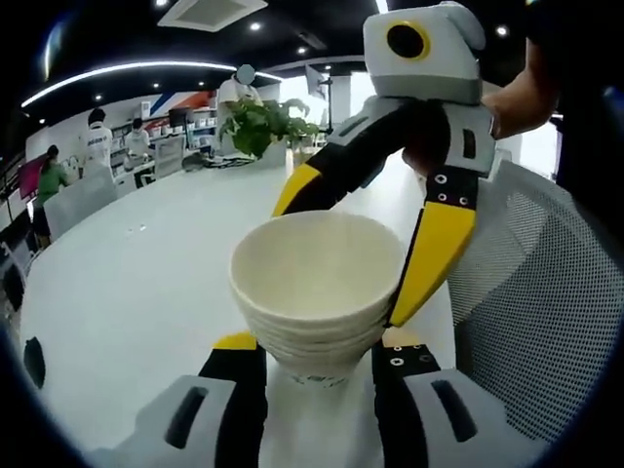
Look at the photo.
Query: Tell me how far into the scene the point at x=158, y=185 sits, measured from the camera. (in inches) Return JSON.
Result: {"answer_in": 28.7}
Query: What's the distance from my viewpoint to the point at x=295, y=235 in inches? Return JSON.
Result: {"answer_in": 3.9}
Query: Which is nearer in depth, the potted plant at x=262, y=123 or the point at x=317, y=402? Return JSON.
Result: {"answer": "point at x=317, y=402"}
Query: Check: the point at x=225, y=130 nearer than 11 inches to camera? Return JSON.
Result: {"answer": false}
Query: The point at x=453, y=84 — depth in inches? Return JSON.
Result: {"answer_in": 3.0}
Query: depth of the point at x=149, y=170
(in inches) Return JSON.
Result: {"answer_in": 81.8}
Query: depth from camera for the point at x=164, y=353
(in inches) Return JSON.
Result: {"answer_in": 5.2}
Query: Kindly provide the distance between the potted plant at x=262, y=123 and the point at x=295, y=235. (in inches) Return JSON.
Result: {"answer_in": 27.1}
